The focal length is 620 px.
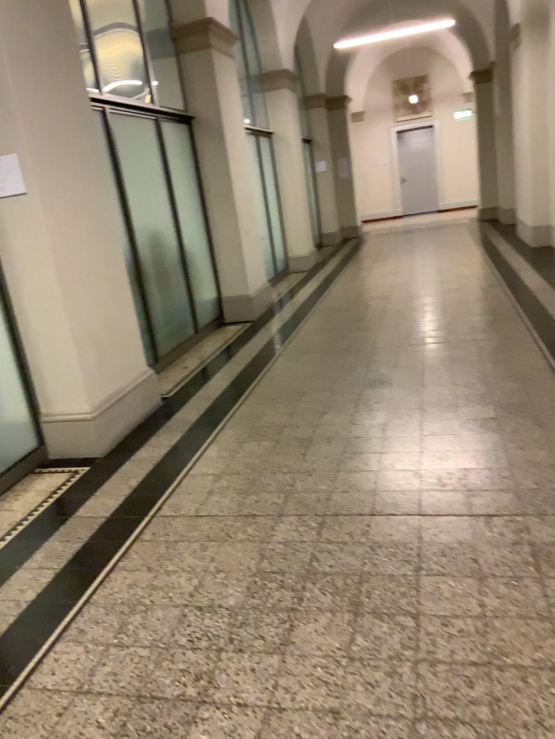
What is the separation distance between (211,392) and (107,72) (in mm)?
2502

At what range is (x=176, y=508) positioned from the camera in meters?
2.91

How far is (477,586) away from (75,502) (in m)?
1.99

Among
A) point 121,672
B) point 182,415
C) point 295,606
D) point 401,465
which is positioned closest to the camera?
point 121,672

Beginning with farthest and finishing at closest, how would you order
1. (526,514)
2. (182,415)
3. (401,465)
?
(182,415) → (401,465) → (526,514)

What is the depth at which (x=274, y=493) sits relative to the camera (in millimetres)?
2912

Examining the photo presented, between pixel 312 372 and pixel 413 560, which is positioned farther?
pixel 312 372

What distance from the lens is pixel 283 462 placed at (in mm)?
3236

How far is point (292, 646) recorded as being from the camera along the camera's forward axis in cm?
193

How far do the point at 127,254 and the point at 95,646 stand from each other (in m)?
2.66

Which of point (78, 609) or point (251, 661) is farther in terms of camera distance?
point (78, 609)

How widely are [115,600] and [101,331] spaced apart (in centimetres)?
190

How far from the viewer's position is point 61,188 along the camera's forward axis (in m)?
3.45

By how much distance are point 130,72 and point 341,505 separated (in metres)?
3.92

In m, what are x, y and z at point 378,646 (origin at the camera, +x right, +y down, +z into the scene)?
(0.31, 0.87, 1.88)

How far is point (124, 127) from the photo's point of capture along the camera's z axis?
4.86 meters

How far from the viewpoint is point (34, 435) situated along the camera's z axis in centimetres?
375

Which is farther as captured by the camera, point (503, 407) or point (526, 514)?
point (503, 407)

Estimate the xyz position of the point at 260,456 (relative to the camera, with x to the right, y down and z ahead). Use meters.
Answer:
(-0.09, 0.51, 3.34)

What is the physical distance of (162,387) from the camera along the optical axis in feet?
15.6

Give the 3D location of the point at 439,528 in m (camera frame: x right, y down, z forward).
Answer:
(0.65, 0.66, 2.44)

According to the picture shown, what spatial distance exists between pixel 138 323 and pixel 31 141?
52.4 inches

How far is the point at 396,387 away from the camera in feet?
13.4
